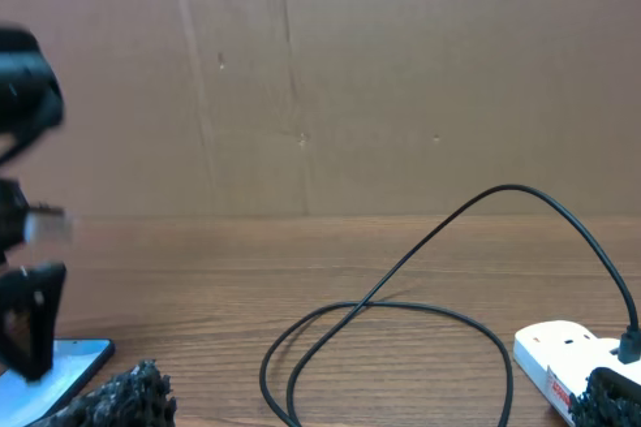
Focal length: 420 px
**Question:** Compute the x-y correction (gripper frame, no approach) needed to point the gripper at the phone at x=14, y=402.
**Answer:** left: 28.5cm, down: 18.4cm

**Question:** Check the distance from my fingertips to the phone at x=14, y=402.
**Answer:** 37.8cm

